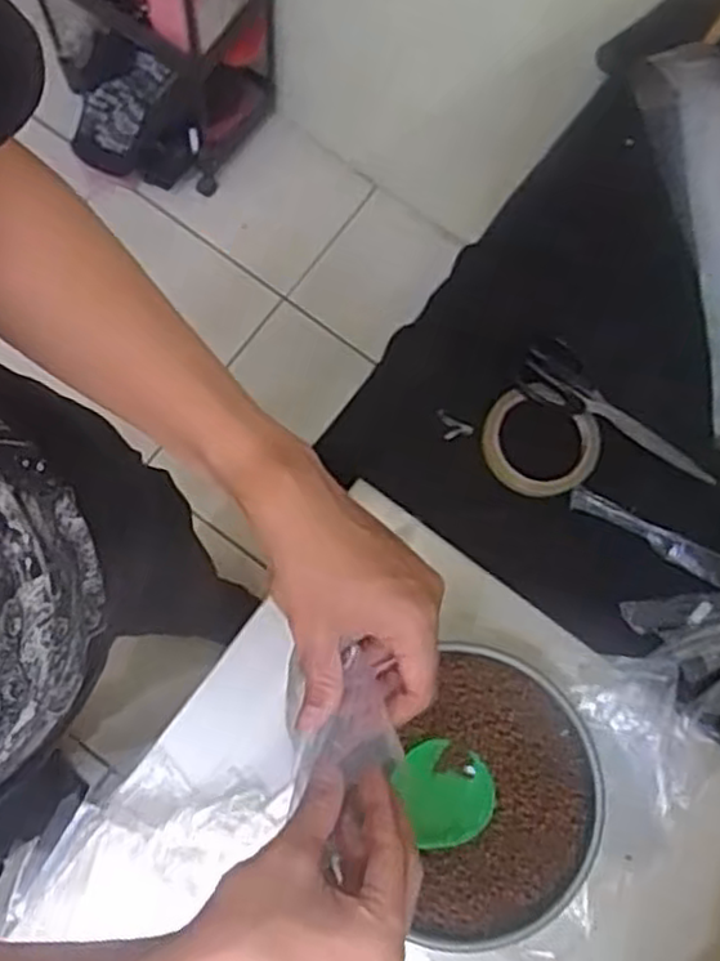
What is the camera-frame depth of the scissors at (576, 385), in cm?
71.8
